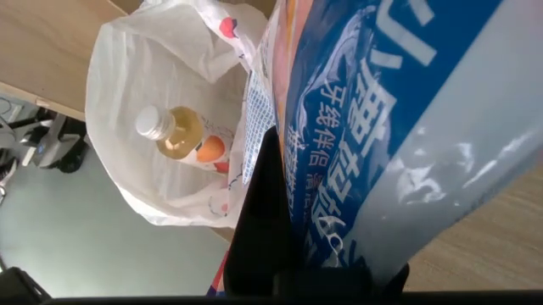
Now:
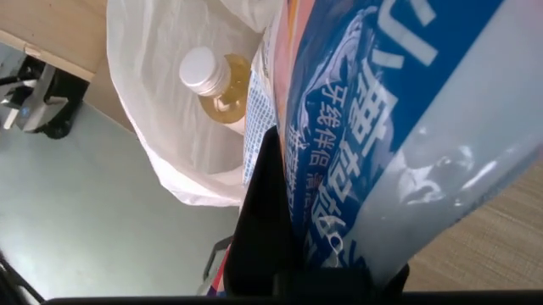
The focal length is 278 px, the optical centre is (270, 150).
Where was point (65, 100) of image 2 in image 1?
[77, 136]
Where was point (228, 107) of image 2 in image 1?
[178, 145]
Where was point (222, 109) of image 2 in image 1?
[173, 148]
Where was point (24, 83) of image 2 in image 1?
[41, 123]
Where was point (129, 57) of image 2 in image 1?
[104, 112]
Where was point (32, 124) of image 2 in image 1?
[47, 160]
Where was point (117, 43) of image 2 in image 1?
[95, 102]
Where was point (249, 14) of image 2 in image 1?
[204, 69]
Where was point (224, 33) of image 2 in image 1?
[187, 84]
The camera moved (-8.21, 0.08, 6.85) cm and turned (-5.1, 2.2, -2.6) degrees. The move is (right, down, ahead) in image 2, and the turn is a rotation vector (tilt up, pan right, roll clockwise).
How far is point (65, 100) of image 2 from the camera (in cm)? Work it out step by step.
Match in image 1: (77, 136)
Lens distortion: small
Without the rotation = (77, 136) rotated by (5.1, -2.2, 2.6) degrees = (60, 101)
Parallax in x = 60 - 65 = -5 px, too small to triangulate
Depth ≈ 168.3 cm
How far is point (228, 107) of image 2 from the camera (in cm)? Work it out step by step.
Match in image 1: (178, 145)
Lens distortion: small
Without the rotation = (178, 145) rotated by (5.1, -2.2, 2.6) degrees = (166, 115)
Parallax in x = 166 - 228 = -62 px
Pixels from centre = 166 - 270 = -104 px
Depth = (focal length * move right - pixels from centre * move ahead) / parallax = (278 * (-8.21) - (-104) * 6.85) / (-62) = (-2282.38 - (-712.4)) / (-62) = -1569.98 / (-62) = 25.3 cm
